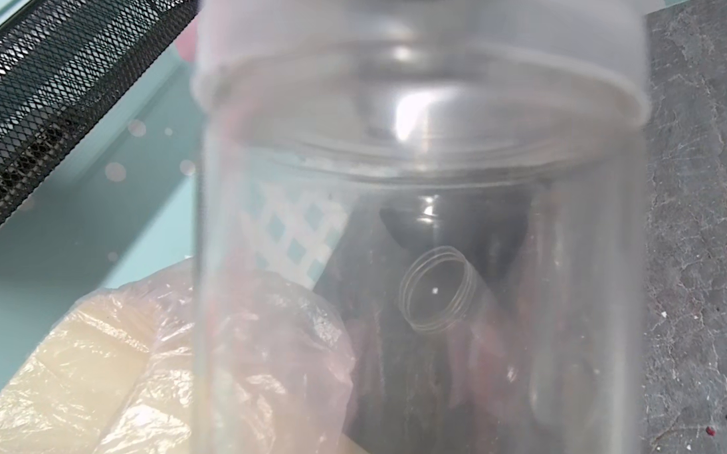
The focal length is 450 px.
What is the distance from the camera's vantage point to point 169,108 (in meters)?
0.626

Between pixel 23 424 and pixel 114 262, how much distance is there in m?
0.295

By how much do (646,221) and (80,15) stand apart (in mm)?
617

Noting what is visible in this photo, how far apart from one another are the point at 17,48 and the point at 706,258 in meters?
0.665

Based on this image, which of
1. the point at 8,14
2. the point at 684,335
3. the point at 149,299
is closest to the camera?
the point at 149,299

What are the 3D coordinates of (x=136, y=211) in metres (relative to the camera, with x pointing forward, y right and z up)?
(0.591, -0.280, 0.017)

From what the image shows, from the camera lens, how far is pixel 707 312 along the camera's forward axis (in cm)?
29.7

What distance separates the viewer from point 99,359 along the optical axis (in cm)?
32.1

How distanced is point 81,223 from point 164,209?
91 mm

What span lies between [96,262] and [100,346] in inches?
10.96

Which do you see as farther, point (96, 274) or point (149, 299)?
point (96, 274)

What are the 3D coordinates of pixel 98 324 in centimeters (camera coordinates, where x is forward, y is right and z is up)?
(31.4, -17.5, -6.2)

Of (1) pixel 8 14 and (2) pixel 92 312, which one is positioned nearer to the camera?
(2) pixel 92 312

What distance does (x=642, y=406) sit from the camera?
28.8 cm

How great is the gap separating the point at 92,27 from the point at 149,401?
50.3 centimetres

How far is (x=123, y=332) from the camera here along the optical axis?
1.022 feet

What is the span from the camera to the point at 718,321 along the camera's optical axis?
28.9cm

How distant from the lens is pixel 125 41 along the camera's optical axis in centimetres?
55.4

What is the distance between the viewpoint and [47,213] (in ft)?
1.761

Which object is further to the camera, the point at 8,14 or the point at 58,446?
the point at 8,14

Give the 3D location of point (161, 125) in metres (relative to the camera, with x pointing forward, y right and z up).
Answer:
(0.617, -0.259, 0.122)

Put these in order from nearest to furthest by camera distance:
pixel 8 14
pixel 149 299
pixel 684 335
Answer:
pixel 149 299 < pixel 684 335 < pixel 8 14

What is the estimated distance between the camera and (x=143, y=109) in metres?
0.606
